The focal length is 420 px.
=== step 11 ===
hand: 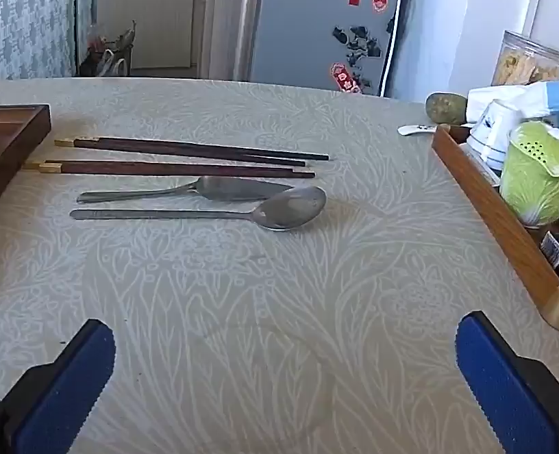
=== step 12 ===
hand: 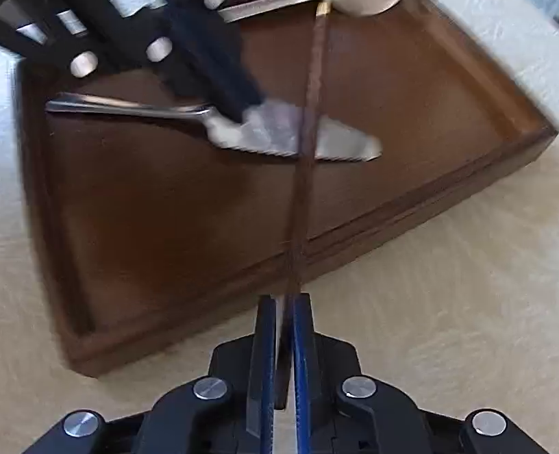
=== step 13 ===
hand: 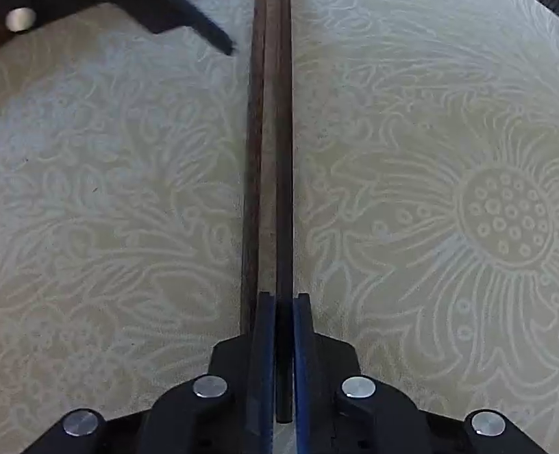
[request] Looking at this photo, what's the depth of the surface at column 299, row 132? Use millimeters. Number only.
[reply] 164
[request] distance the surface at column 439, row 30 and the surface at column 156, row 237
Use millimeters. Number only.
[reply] 185
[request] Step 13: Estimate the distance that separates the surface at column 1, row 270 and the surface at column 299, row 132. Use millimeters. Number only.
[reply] 128
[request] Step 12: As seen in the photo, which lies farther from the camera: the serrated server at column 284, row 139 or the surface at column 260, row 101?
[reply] serrated server at column 284, row 139
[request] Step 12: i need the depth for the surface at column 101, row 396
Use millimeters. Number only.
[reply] 156
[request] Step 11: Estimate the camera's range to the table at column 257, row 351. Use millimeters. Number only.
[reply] 218
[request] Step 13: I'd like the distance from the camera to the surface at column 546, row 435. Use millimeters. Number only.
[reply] 113
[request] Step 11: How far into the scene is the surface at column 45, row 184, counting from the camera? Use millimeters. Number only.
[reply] 313
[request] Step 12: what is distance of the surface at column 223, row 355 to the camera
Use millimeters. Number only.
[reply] 96
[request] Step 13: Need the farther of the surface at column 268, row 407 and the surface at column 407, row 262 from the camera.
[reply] surface at column 407, row 262
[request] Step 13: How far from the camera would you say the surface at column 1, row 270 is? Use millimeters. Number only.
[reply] 131
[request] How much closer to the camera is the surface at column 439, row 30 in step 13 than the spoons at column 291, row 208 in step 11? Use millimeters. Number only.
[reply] 107
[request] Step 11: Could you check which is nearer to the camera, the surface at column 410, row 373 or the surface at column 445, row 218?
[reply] surface at column 410, row 373
